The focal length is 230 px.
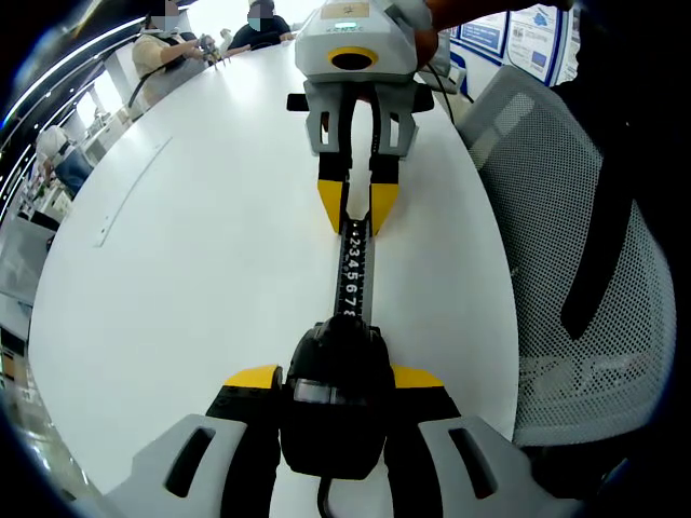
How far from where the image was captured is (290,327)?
17.3 centimetres

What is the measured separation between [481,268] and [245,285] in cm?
21.8

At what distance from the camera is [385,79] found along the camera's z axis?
121mm

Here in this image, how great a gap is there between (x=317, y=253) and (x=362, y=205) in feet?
0.221

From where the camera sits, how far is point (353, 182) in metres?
0.238

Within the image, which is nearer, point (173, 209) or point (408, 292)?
point (408, 292)

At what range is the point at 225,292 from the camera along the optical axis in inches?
7.42

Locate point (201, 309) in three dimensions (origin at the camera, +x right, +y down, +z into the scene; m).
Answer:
(-0.131, 0.043, 0.182)

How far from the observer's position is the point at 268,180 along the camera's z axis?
0.249 m

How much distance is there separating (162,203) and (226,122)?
21.4 cm

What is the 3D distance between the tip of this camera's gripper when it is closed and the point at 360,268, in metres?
0.091

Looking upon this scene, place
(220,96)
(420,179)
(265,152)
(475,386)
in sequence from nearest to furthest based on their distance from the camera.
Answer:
(475,386)
(420,179)
(265,152)
(220,96)

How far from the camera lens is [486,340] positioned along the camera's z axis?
0.159 m

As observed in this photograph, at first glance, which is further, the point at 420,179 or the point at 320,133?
the point at 420,179

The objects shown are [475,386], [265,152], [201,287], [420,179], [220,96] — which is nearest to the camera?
[475,386]

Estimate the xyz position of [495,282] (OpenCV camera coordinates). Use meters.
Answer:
(0.145, 0.018, 0.181)

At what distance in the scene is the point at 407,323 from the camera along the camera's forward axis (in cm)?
17.1

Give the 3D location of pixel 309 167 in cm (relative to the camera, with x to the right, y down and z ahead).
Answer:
(-3.8, -11.3, 25.4)

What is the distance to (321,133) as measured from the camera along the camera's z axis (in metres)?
0.160

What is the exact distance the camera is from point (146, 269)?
0.673ft

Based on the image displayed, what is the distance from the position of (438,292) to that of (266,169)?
0.786ft

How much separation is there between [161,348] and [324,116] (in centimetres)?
26.1

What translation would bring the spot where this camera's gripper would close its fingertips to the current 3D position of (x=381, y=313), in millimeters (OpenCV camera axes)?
(28, -19, 61)

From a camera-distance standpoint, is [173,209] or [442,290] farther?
[173,209]

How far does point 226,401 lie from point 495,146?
42.4 cm

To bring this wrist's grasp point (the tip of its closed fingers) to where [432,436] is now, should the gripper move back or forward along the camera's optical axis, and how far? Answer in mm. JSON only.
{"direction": "back", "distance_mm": 63}

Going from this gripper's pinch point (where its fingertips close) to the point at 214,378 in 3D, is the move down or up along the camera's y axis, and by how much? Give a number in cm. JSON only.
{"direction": "down", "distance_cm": 3.9}
